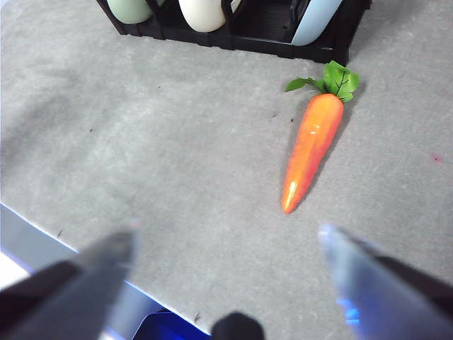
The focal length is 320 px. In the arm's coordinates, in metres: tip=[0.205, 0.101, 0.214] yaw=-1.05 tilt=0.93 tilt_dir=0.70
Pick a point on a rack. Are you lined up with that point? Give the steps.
Rack: pixel (262, 26)
Going straight down, the gripper lands at: (279, 302)
Error right in the picture ≈ 0.002 m
Error up in the picture ≈ 0.390 m
Picture right, in the arm's axes = (cos(yaw), sin(yaw)) = (cos(-1.05), sin(-1.05)) = (0.498, -0.867)
Picture up, in the arm's axes = (-sin(yaw), cos(yaw)) = (0.867, 0.498)
Move = error right × picture right + error up × picture up = 0.002 × (0.498, -0.867) + 0.390 × (0.867, 0.498) = (0.339, 0.192) m
New position = tip + move = (0.205, 0.101) + (0.339, 0.192) = (0.544, 0.293) m
Length of the move = √(0.339² + 0.192²) = 0.390 m
Lined up (within 0.02 m)? 0.390 ≥ 0.02, so no
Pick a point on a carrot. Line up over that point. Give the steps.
Carrot: pixel (323, 116)
Going straight down, the gripper lands at: (279, 302)
Error right in the picture ≈ 0.063 m
Error up in the picture ≈ 0.183 m
Picture right, in the arm's axes = (cos(yaw), sin(yaw)) = (cos(-1.05), sin(-1.05)) = (0.498, -0.867)
Picture up, in the arm's axes = (-sin(yaw), cos(yaw)) = (0.867, 0.498)
Move = error right × picture right + error up × picture up = 0.063 × (0.498, -0.867) + 0.183 × (0.867, 0.498) = (0.190, 0.037) m
New position = tip + move = (0.205, 0.101) + (0.190, 0.037) = (0.395, 0.138) m
Length of the move = √(0.190² + 0.037²) = 0.194 m
Already lined up (within 0.02 m)? 0.194 ≥ 0.02, so no
